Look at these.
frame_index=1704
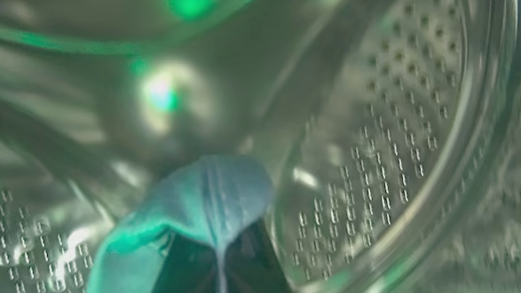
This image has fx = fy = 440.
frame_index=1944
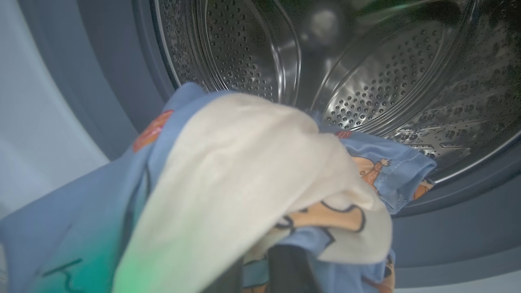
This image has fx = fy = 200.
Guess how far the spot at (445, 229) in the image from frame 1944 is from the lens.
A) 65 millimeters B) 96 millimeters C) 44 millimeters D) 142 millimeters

D

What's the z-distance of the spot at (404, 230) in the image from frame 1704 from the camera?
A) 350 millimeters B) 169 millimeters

A

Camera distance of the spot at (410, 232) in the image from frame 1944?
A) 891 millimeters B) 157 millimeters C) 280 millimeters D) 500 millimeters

B

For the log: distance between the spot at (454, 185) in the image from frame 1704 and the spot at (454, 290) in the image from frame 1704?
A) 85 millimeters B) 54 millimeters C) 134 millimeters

A

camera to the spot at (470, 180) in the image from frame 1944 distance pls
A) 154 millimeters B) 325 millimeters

A

